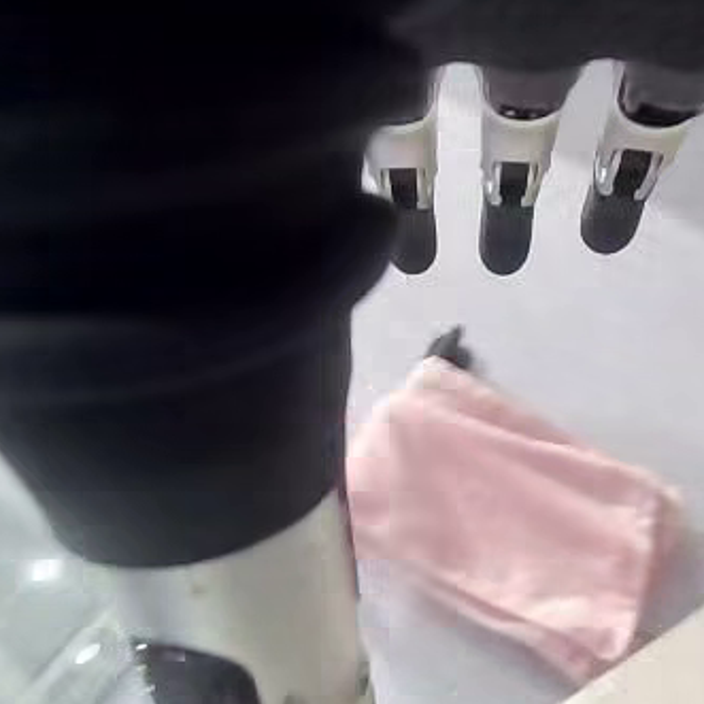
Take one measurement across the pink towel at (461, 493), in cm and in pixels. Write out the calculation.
True size ≈ 35.0 cm
Edges: (358, 436), (644, 595)
Apparent size = √((644 − 358)² + (595 − 436)²) = 327 px
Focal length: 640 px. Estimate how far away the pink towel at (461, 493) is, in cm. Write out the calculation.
Depth = focal length × true size ÷ apparent size = 640 × 35.0 ÷ 327 = 68.5 cm
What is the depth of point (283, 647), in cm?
8.1
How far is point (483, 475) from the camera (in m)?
0.728
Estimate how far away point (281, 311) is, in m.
0.060
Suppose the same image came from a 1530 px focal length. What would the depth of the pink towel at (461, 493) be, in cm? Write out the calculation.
Depth = focal length × true size ÷ apparent size = 1530 × 35.0 ÷ 327 = 163.8 cm
